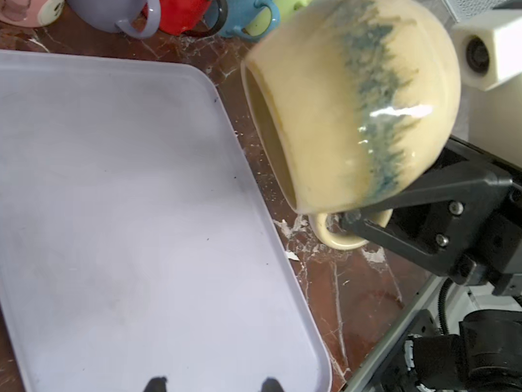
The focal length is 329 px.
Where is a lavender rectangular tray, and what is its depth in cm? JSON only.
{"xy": [107, 223], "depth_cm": 28.2}
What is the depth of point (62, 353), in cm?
23.1
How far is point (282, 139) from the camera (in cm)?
15.2
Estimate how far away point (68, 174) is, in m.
0.277
